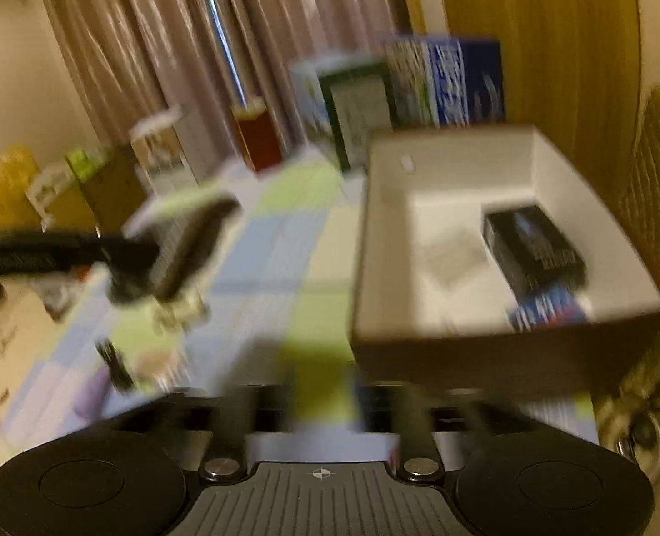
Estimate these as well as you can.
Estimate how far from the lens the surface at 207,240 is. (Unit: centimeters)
around 19.6 centimeters
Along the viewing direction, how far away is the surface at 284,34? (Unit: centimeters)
around 123.1 centimeters
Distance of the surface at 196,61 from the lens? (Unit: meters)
around 1.307 meters
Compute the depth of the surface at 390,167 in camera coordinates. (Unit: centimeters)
around 47.2 centimeters
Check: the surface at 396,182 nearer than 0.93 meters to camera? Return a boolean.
true
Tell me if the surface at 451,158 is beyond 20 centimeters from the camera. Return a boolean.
true
